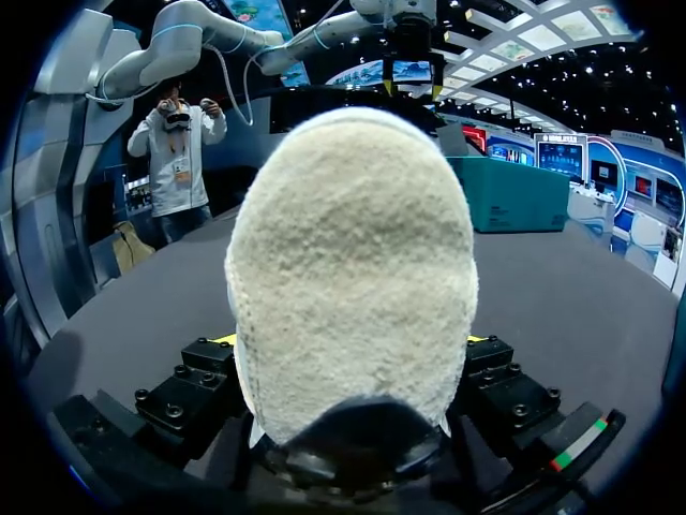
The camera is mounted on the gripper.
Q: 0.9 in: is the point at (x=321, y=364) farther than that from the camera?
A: Yes
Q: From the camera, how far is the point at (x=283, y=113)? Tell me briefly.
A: Close to 89.7 in.
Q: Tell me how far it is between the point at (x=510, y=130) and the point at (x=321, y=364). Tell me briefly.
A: About 288.6 in, straight-line.
